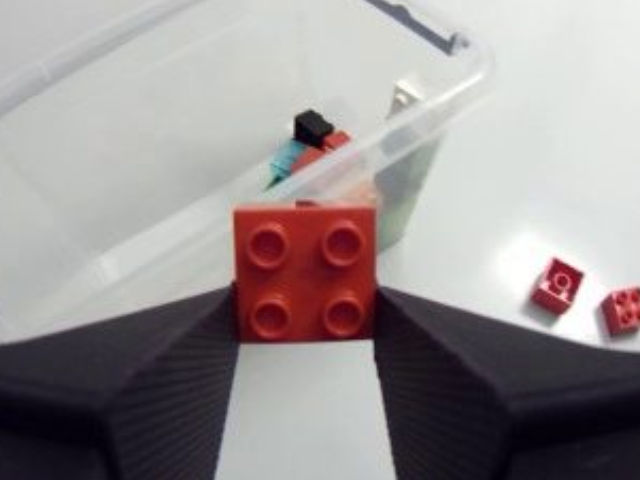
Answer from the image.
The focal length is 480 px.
For a 54mm opening, is the red two-by-two brick narrow enough?
[1] Yes
[2] No
1
Can you tell me whether the container or the red two-by-two brick is closer to the camera?
[1] the red two-by-two brick
[2] the container
1
What is the distance between the red two-by-two brick located at (307, 272) and the container located at (177, 143), measured point to point?
[1] 85mm
[2] 47mm
[3] 279mm
[4] 154mm
3
